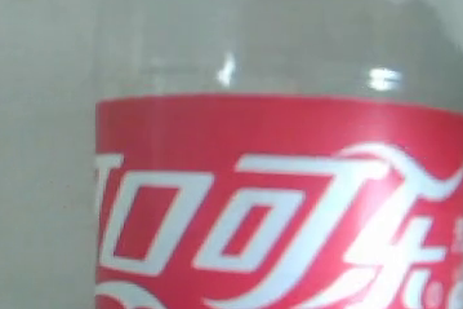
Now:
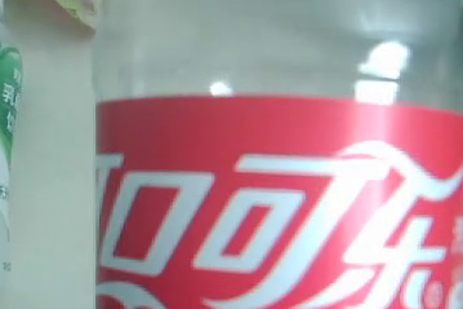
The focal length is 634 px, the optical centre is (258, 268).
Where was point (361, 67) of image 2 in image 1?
moved
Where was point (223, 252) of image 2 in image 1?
moved
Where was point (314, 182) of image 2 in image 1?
moved
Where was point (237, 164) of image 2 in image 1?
moved
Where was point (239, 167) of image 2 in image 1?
moved
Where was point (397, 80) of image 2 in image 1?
moved
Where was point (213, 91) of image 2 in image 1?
moved
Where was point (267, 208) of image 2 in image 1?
moved
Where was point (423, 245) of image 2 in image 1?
moved
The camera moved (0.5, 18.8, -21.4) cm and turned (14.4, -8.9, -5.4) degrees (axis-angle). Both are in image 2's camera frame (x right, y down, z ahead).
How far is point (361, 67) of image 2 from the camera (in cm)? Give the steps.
In image 1: it moved, so can't triangulate
Estimated depth ≈ 7.6 cm
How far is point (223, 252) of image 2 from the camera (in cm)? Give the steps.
In image 1: it moved, so can't triangulate
Estimated depth ≈ 7.5 cm
